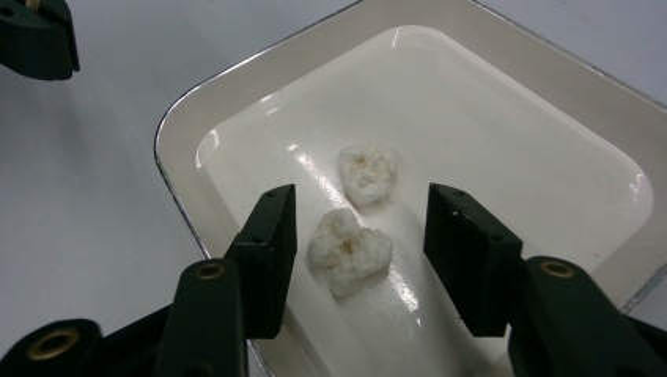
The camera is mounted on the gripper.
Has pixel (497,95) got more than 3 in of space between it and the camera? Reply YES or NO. YES
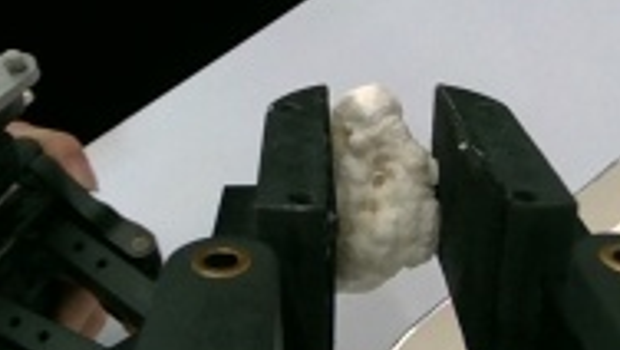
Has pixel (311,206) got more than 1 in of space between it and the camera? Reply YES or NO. YES
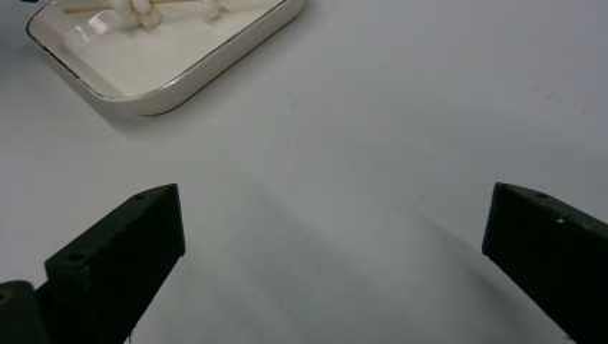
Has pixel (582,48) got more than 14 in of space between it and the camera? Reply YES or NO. NO
